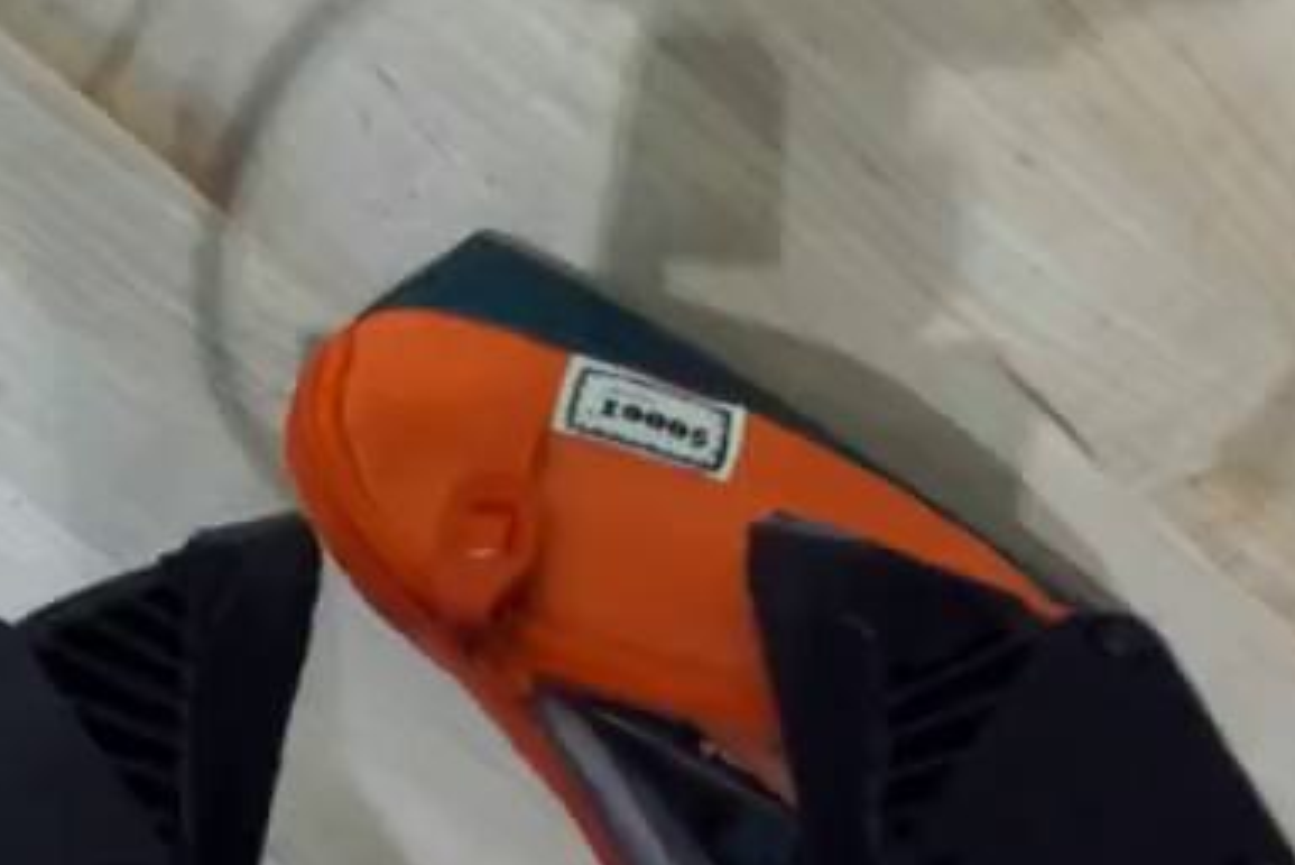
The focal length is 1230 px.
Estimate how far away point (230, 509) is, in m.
0.30
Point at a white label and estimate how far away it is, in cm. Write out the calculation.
Position in the image: (620, 408)
Opposite edges: (564, 392), (738, 444)
Span in the image = sqrt((738 - 564)**2 + (444 - 392)**2) = 182 px
Physical span ~ 3.6 cm
Distance = focal length * physical span / span in the image = 1230 * 3.6 / 182 = 24.3 cm
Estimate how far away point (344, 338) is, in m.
0.25
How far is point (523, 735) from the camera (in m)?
0.21
